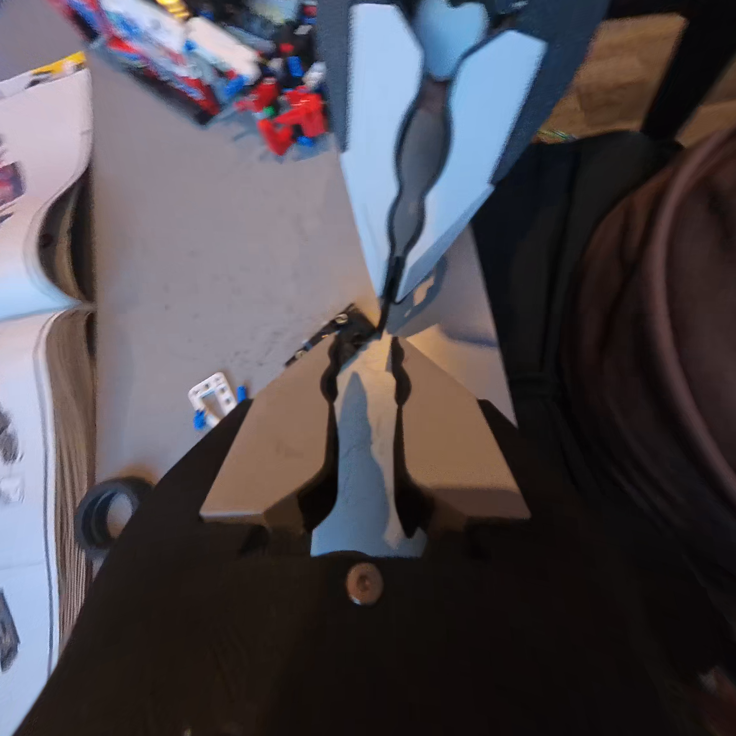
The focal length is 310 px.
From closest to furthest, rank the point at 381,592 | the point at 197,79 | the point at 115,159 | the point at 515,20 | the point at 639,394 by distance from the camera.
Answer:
the point at 381,592 < the point at 515,20 < the point at 639,394 < the point at 197,79 < the point at 115,159

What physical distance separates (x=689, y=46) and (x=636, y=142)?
0.373ft

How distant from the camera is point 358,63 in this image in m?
0.108

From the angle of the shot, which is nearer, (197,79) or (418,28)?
(418,28)

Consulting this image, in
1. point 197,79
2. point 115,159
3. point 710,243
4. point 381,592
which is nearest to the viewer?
point 381,592

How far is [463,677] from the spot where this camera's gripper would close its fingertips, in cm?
12.5

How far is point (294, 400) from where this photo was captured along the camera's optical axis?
0.307ft

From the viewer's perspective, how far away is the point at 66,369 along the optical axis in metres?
0.193

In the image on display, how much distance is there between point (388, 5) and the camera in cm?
10.0

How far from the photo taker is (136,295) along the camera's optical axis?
0.220 m

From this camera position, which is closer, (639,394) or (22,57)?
(639,394)

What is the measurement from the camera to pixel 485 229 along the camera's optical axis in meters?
0.289

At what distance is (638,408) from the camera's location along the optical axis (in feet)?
0.640

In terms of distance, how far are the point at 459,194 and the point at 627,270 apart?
0.537 feet

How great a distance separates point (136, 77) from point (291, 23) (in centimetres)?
14.5

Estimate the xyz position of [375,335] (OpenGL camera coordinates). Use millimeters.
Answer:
(5, 20, -191)

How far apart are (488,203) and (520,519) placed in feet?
1.009

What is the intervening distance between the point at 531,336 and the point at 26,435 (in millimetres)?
356

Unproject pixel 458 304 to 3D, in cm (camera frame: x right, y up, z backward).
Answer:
(5.5, 3.9, -18.9)

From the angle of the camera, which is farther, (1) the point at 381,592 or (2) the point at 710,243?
(2) the point at 710,243

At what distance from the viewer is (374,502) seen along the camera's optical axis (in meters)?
0.171

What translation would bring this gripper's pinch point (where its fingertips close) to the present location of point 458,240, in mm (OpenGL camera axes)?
(58, 67, -45)

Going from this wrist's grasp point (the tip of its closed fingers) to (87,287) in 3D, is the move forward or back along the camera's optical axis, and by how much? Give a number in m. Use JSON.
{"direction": "forward", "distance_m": 0.074}

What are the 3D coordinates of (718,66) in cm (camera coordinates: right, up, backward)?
(31.3, 27.0, -27.6)

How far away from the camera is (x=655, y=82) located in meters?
0.942

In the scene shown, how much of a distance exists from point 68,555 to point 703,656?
1.311ft

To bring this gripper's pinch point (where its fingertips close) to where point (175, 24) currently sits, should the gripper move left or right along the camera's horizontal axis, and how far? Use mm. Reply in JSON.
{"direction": "left", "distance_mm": 125}
